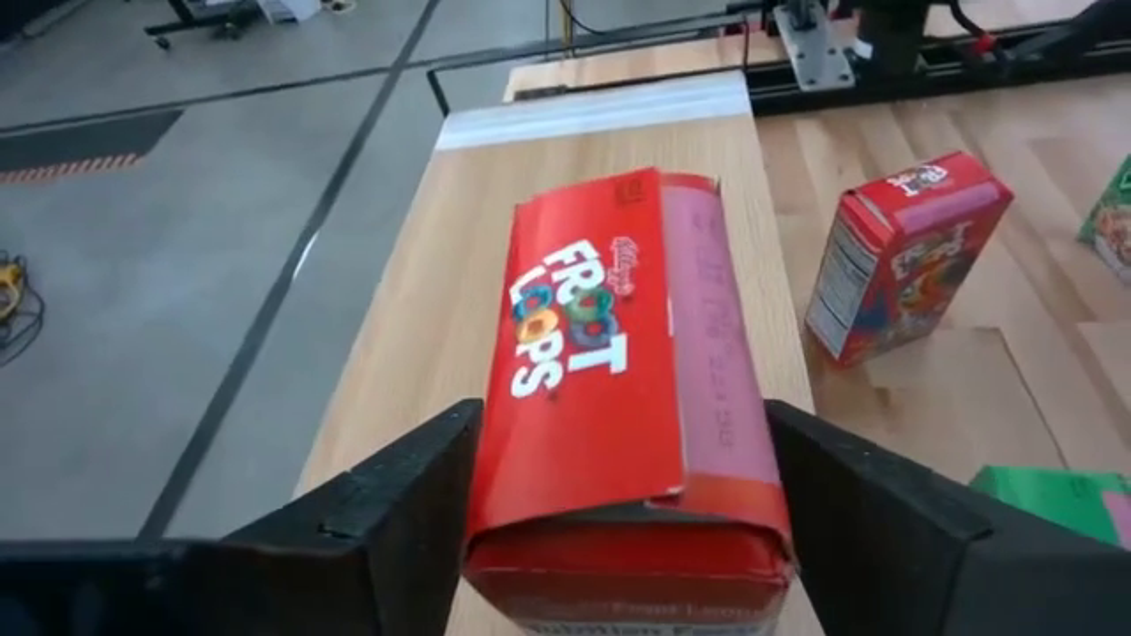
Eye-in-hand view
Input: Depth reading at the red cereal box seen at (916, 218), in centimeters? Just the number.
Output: 28.1
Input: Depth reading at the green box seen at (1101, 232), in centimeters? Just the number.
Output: 38.6
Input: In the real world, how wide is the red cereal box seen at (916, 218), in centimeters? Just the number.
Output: 13.2
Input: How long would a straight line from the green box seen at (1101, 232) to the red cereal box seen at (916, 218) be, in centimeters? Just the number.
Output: 21.8
